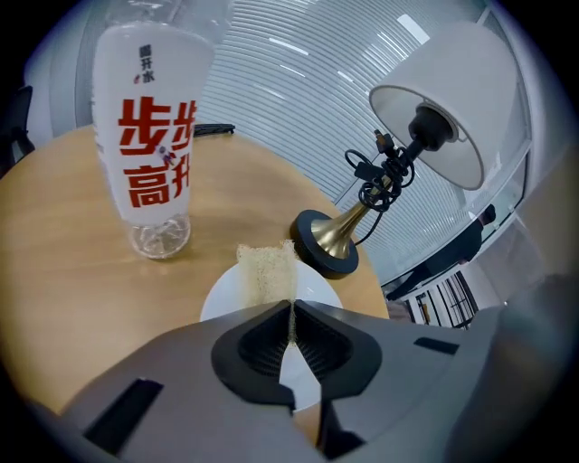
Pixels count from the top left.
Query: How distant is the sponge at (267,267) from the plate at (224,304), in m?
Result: 0.052
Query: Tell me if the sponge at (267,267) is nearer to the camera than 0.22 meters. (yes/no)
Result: Yes.
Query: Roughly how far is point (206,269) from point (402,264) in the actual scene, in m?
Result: 1.428
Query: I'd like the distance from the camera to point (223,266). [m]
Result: 0.135
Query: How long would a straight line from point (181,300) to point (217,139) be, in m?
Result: 0.435
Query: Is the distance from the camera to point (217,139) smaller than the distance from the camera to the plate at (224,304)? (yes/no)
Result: No.
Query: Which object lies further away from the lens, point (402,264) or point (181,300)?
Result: point (402,264)
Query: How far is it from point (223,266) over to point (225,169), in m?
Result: 0.213
